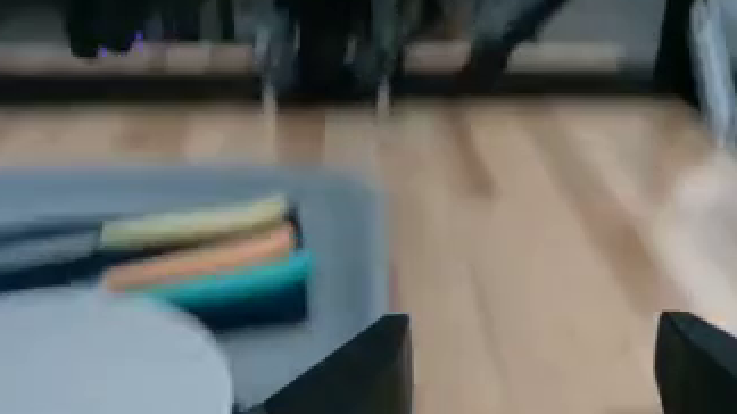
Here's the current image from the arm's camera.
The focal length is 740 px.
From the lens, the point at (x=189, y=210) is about 536 millimeters away.
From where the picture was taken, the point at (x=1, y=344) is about 303 millimeters away.
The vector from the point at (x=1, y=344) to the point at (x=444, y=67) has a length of 537 millimeters.
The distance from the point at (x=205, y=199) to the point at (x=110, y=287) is 124 millimeters.
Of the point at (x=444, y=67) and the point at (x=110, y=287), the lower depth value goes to the point at (x=110, y=287).
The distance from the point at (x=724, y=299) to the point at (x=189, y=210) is 361 millimeters.
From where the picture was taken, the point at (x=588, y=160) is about 616 millimeters away.
